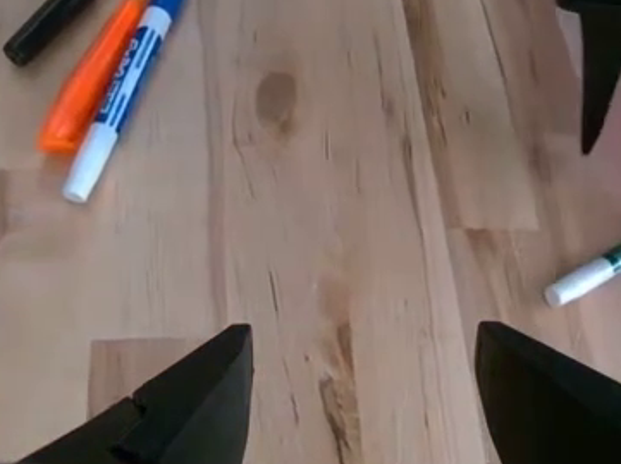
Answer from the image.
Ignoring sideways offset, the white cap at (578, 284) is ahead of the fingertips along the gripper's pointing direction by 4.2 inches.
Compared with the fingertips, the white cap at (578, 284) sits off to the side by 3.6 inches to the right.
